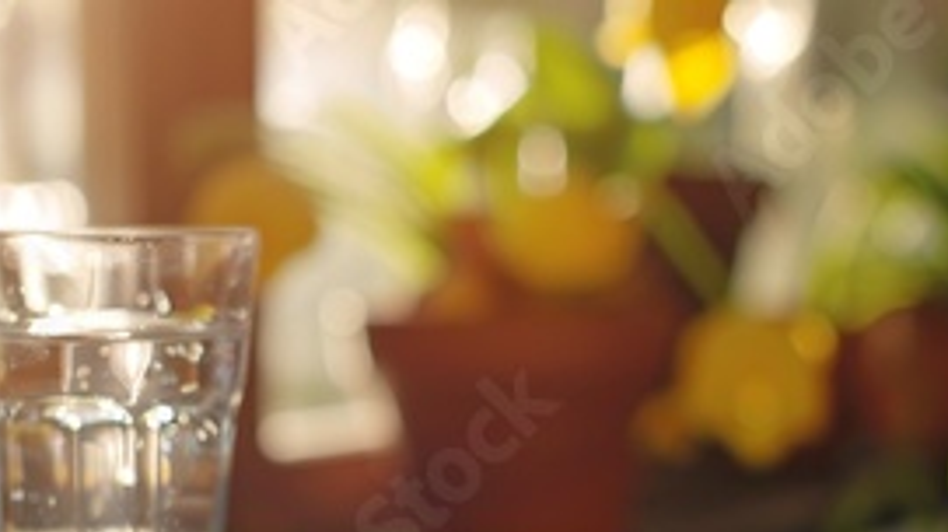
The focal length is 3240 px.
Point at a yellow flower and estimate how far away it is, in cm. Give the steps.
Position in the image: (746, 386)
Edges: (638, 428), (834, 351)
Span in pixels = sqrt((834 - 638)^2 + (428 - 351)^2) = 211 px
True span: about 8.7 cm
Distance = focal length * true span / span in pixels = 3240 * 8.7 / 211 = 133.6 cm
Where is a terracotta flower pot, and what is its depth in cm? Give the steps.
Position in the image: (519, 428)
Edges: (365, 512), (662, 383)
Span in pixels = sqrt((662 - 365)^2 + (512 - 383)^2) = 324 px
True span: about 13.4 cm
Distance = focal length * true span / span in pixels = 3240 * 13.4 / 324 = 134.0 cm
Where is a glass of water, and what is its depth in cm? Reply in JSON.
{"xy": [106, 442], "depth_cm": 81.7}
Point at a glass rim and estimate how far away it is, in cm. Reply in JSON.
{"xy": [113, 232], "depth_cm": 80.8}
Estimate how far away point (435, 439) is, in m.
1.341
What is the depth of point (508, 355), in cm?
131.1
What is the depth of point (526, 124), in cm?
136.4
